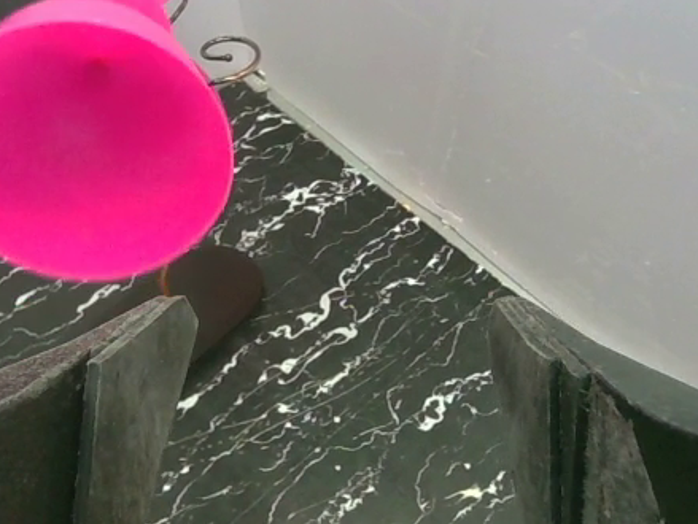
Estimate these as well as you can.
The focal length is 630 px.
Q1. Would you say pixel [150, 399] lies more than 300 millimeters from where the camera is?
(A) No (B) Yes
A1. (A) No

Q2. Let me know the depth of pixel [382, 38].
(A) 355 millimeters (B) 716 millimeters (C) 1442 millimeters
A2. (B) 716 millimeters

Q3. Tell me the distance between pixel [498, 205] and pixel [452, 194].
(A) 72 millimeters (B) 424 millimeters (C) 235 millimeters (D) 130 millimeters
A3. (A) 72 millimeters

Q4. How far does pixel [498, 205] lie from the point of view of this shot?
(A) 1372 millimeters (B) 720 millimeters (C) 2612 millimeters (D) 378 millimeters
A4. (B) 720 millimeters

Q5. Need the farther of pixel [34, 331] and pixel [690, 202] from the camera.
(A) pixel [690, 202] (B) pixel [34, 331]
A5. (B) pixel [34, 331]

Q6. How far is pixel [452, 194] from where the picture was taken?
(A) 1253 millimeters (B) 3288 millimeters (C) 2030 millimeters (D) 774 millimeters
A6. (D) 774 millimeters

